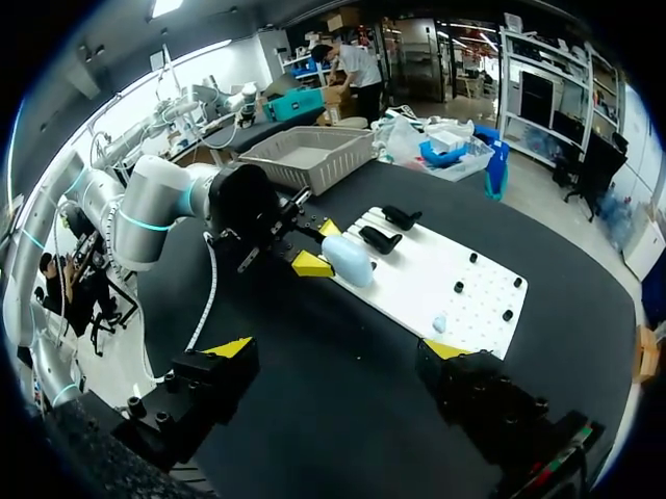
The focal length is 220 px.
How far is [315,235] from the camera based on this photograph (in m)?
0.23

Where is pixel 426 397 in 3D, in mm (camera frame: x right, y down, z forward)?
(97, 150, 193)

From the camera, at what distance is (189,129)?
215.2 cm

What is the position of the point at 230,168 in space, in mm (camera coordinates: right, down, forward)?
(-116, -100, 202)

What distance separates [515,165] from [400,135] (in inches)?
79.81

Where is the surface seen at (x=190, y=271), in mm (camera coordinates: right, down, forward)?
(-317, 23, 398)

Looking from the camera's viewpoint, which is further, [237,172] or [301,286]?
[301,286]

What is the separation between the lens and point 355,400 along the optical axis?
208mm

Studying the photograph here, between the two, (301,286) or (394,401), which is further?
(301,286)

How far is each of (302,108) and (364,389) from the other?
1.50 m

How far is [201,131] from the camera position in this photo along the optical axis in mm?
2180

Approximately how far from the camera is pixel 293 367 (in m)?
0.24

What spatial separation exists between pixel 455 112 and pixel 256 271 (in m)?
4.40

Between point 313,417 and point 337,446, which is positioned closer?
point 337,446

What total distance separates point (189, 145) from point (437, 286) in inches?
122.98

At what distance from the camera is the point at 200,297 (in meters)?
0.35

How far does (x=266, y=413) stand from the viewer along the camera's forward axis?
0.21 meters

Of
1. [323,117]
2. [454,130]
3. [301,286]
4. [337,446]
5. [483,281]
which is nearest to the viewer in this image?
[337,446]

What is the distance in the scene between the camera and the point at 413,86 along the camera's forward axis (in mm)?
3486

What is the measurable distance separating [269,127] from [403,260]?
49.25 inches

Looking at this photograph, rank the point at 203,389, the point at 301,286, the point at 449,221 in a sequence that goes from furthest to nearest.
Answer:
1. the point at 449,221
2. the point at 301,286
3. the point at 203,389

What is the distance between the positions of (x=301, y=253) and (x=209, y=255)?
12.44 inches

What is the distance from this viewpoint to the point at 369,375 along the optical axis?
22.4 centimetres
